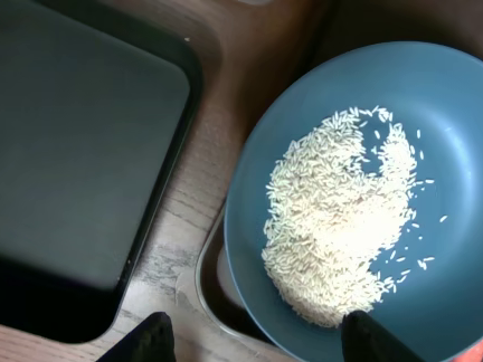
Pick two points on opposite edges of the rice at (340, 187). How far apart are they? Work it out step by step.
True size ≈ 14.9 cm
Opposite edges: (331, 327), (346, 110)
Size in the image = √((346 − 331)² + (327 − 110)²) = 218 px
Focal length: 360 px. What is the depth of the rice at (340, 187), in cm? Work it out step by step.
Distance = focal length × true size ÷ size in the image = 360 × 14.9 ÷ 218 = 24.6 cm
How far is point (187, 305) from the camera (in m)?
0.26
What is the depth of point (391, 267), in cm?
26.3
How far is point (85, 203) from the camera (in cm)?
23.5
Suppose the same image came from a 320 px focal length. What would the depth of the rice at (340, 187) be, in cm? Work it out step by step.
Distance = focal length × true size ÷ size in the image = 320 × 14.9 ÷ 218 = 21.9 cm
